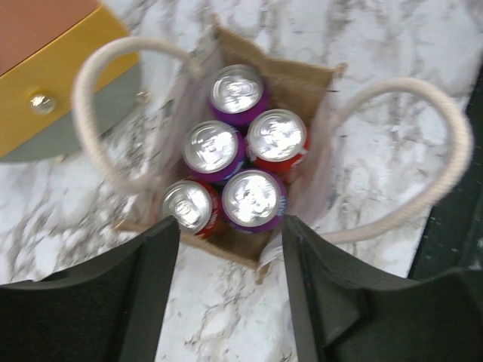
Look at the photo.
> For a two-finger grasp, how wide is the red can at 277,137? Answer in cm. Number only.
6.2
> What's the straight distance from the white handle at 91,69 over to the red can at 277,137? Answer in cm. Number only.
16.7
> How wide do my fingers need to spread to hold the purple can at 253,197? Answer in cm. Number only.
6.2
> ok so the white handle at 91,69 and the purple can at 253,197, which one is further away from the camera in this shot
purple can
